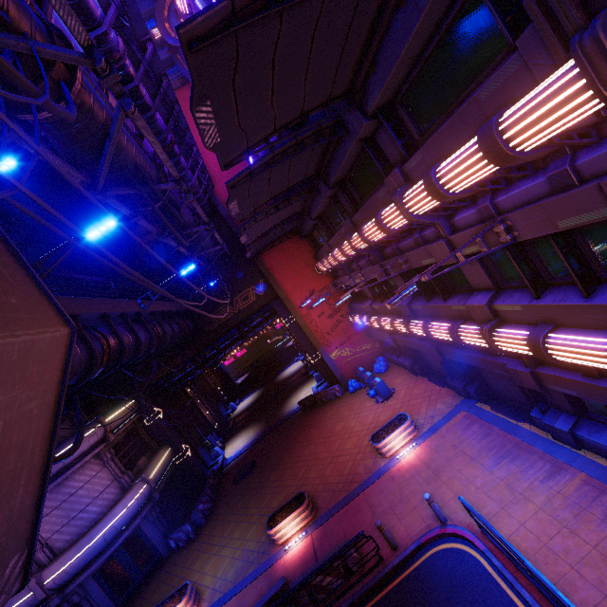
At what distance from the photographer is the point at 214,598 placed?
13.1m

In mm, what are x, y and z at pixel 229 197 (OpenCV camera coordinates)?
(-2382, -3427, 9836)

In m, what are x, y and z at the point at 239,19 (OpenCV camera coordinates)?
(-0.92, -4.07, 4.34)

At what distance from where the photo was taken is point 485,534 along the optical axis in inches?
345

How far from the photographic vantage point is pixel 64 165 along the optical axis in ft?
21.4

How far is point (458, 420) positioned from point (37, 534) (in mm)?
14265

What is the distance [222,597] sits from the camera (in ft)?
42.2

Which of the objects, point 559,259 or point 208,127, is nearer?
point 208,127

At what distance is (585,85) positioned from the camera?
378 cm

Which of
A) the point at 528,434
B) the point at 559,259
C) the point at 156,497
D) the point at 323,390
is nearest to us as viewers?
the point at 559,259

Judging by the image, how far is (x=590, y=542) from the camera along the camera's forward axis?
286 inches

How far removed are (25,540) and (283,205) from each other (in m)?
13.8

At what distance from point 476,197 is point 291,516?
14340 millimetres

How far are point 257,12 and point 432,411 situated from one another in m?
16.1

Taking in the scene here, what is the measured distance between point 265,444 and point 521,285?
22.0 metres

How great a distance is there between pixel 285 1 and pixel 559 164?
17.1 feet

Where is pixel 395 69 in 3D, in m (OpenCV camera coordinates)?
(2.07, -5.23, 6.79)

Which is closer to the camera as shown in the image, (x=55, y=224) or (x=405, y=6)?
(x=405, y=6)

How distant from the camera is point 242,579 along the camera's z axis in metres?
13.1

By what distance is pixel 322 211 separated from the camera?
56.6ft

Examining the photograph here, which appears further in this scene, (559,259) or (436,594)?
(436,594)

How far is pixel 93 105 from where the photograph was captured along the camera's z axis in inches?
240

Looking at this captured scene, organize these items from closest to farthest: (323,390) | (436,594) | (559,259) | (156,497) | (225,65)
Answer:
(225,65) < (559,259) < (436,594) < (156,497) < (323,390)
